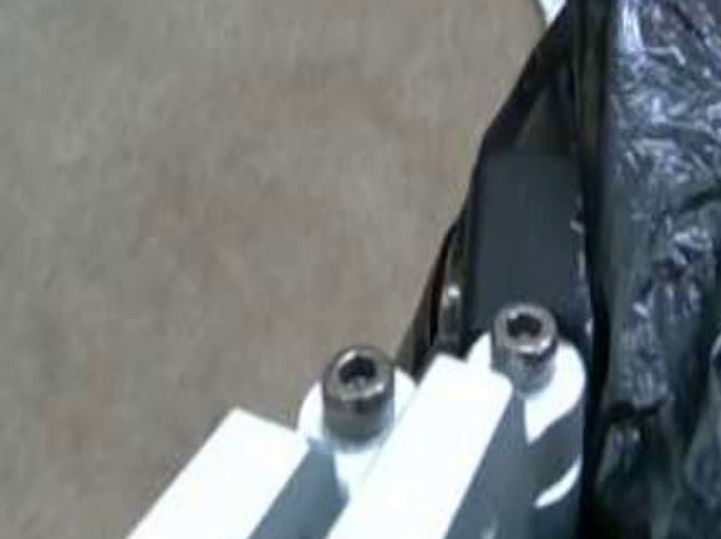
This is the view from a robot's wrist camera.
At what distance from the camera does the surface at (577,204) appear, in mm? 106 mm
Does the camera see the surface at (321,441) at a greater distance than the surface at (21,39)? No
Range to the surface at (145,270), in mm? 508 mm
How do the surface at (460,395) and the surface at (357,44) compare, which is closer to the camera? The surface at (460,395)
